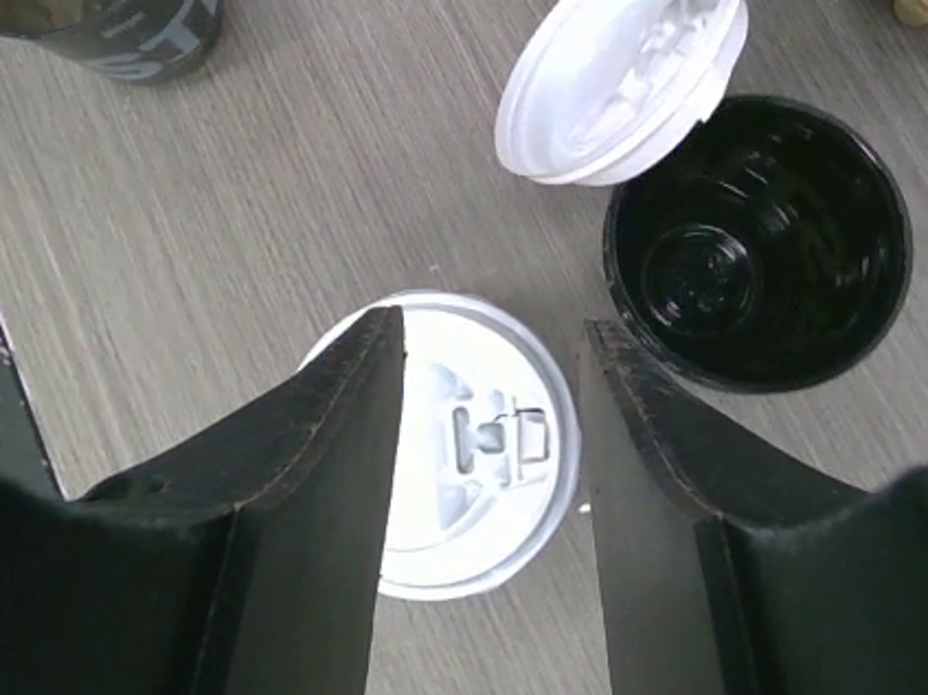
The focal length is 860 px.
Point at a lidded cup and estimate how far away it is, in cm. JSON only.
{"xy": [439, 448], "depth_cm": 24.9}
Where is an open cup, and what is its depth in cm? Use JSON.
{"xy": [757, 246], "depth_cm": 32.9}
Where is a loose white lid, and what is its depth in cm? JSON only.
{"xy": [630, 66], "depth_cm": 25.4}
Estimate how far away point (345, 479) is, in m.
0.101
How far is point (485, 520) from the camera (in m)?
0.242
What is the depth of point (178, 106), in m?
0.370
